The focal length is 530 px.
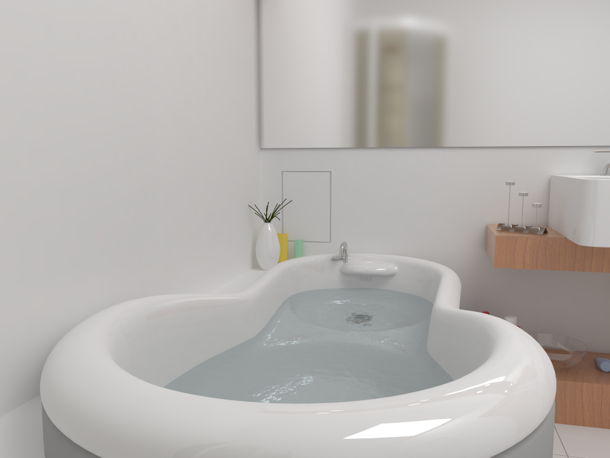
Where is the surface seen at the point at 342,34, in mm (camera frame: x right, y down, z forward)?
(168, -860, 2343)

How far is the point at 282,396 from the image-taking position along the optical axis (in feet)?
4.07

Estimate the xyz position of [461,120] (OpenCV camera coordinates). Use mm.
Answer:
(674, -464, 2269)

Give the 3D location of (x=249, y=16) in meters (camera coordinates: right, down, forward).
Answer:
(-0.24, -0.93, 2.32)

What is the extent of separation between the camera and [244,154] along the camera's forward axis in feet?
7.55

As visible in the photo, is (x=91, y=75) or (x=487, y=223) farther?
(x=487, y=223)

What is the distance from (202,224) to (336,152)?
81 centimetres

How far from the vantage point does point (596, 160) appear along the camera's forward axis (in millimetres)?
2172

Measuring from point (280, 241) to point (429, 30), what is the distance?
114 cm

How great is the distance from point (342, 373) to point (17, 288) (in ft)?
2.58

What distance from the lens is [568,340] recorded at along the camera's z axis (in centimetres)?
219

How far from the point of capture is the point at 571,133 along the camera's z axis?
2175 millimetres

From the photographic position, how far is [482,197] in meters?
2.30

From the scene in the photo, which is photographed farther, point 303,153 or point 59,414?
point 303,153

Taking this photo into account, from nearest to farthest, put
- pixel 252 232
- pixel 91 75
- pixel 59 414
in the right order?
pixel 59 414 < pixel 91 75 < pixel 252 232

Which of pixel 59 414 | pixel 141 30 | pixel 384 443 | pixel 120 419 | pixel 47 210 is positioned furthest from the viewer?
pixel 141 30

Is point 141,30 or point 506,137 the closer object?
point 141,30

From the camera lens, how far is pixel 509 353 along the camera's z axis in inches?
36.1

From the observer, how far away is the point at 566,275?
7.39 ft

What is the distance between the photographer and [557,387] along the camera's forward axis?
1.98 metres

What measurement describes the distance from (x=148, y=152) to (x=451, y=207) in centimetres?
137

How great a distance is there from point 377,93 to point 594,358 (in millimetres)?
1445

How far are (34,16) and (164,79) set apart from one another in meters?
0.54
